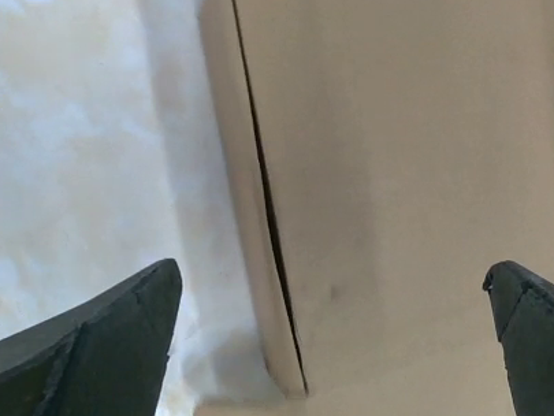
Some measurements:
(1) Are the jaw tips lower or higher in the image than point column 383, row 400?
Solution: Higher
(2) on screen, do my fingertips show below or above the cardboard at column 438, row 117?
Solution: Below
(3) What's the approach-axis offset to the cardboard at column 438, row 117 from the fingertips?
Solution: About 0.107 m
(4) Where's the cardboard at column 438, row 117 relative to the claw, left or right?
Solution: Right
